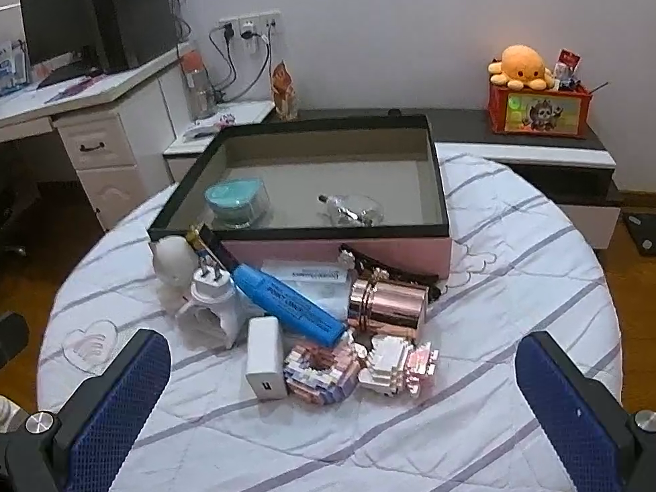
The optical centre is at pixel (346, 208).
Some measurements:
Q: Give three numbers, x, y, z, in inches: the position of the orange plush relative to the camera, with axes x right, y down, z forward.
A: (21.8, -18.0, 44.1)
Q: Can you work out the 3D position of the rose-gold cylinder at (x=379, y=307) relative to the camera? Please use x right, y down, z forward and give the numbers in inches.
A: (1.2, 2.6, 11.8)
